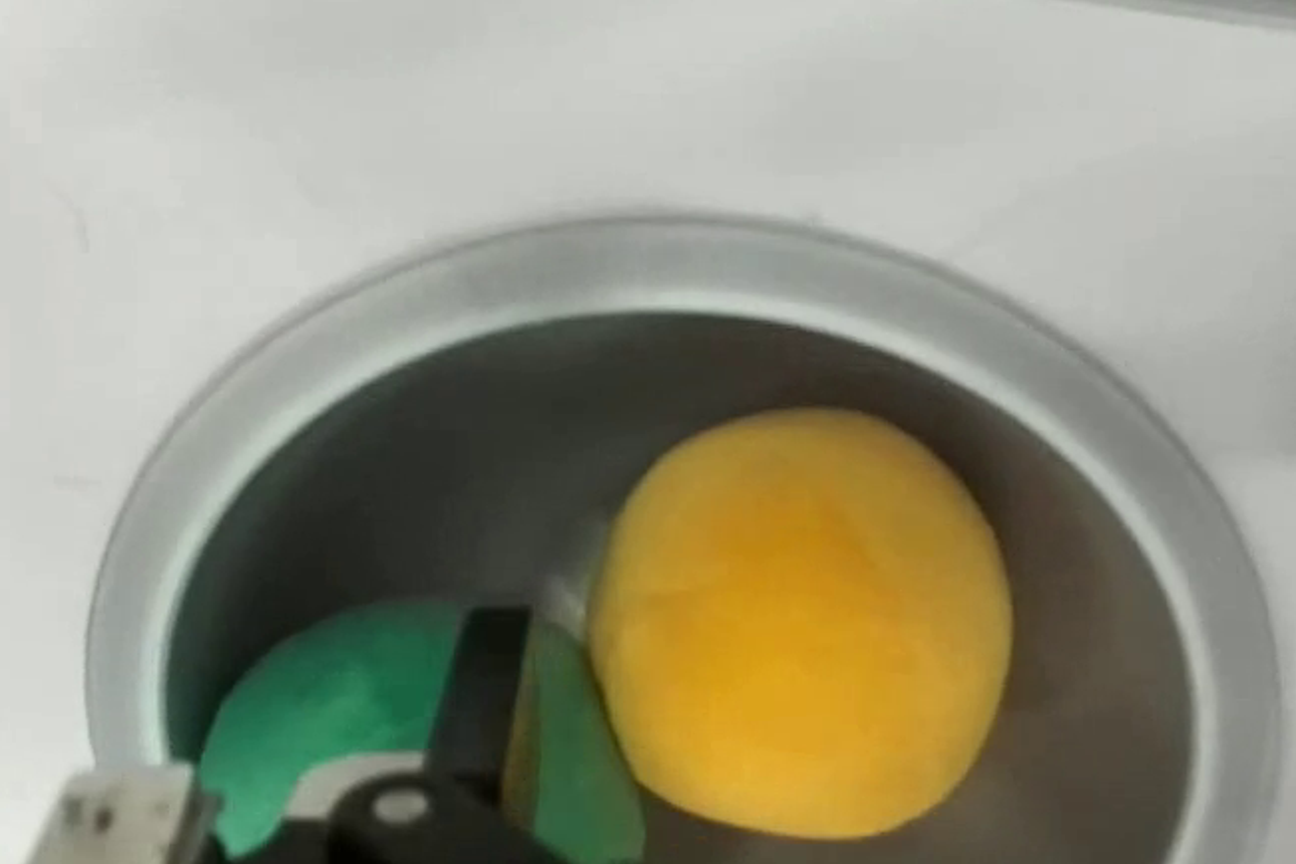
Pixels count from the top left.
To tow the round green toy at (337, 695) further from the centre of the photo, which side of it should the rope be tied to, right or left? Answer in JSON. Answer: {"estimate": "left"}
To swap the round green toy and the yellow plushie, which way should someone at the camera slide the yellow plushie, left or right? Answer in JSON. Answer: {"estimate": "left"}
